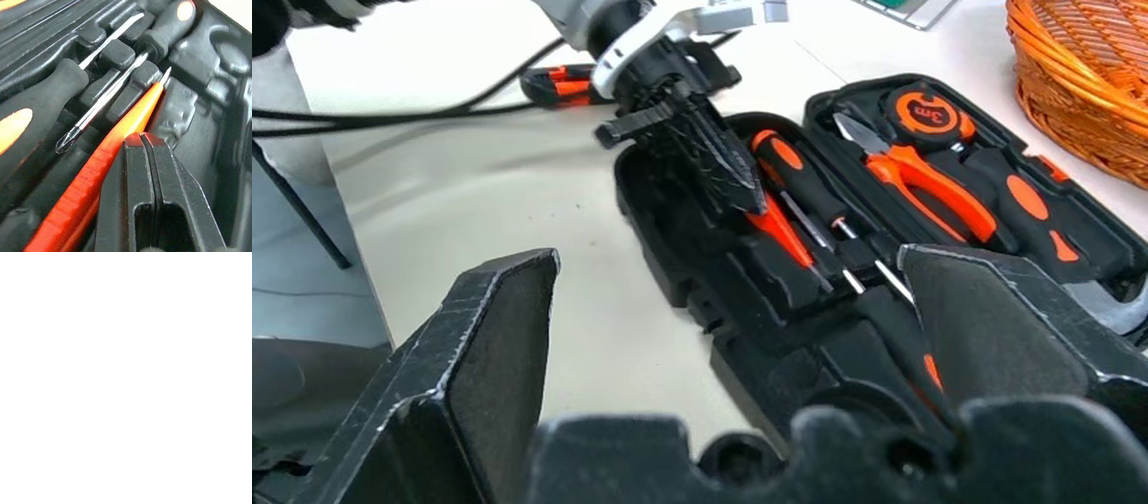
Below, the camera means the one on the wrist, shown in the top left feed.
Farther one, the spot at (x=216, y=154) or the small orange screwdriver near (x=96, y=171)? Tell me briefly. The spot at (x=216, y=154), by depth.
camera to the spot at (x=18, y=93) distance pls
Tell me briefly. Maybe 0.097 metres.
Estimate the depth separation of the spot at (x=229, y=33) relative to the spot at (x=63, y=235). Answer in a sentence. The spot at (x=229, y=33) sits 0.121 metres further back.
